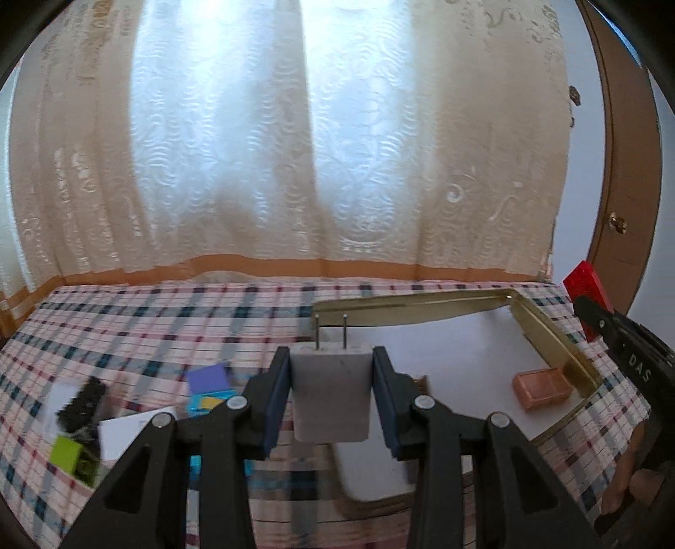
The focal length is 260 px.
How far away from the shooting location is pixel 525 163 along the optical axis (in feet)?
0.956

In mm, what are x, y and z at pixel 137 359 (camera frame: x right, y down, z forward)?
(-224, 82, 231)

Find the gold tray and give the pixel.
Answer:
(553, 334)

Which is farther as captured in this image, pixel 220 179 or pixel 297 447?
pixel 220 179

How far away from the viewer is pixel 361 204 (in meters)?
0.342

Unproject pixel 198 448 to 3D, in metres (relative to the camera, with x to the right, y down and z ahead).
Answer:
(-0.041, 0.049, 0.061)

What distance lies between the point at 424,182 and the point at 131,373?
1.469 ft

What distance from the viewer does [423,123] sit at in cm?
27.9

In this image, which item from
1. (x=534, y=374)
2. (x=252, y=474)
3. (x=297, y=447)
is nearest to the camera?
(x=252, y=474)

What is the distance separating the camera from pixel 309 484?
0.147m

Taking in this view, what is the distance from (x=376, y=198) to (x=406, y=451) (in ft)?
1.062

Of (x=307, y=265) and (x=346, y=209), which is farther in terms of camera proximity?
(x=307, y=265)

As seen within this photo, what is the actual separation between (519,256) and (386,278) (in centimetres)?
27.6

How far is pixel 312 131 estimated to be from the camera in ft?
0.942

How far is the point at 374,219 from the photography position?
35.4 cm

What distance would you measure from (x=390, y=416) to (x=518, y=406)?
217 millimetres

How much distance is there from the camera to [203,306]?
0.331 meters

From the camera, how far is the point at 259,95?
0.244 metres

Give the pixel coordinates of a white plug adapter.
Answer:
[331, 395]
